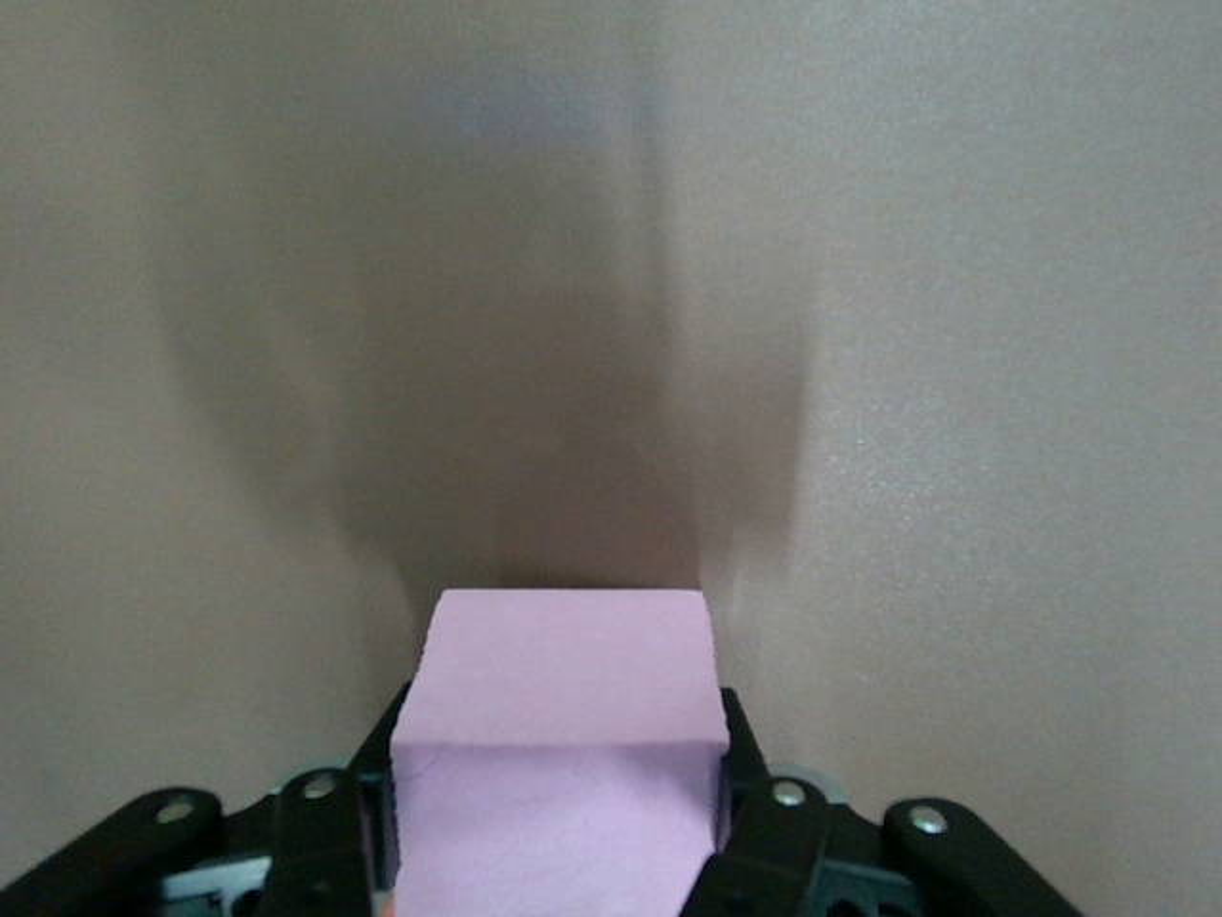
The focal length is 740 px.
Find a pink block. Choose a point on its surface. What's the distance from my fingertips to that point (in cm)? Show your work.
Where the fingertips would meet: pixel (570, 746), depth ≈ 16.4 cm
Pink block: pixel (562, 740), depth ≈ 12.0 cm
Forward = object depth - fingertip depth = 12.0 - 16.4 = -4.4 cm
Right of the fingertips ≈ 0.1 cm
Down from the fingertips ≈ -1.8 cm
Distance = √(forward² + right² + down²) = √((-4.4)² + 0.1² + (-1.8)²) = 4.8 cm
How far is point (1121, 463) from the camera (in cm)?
15.4
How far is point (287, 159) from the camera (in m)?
0.159
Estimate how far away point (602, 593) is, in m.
0.167
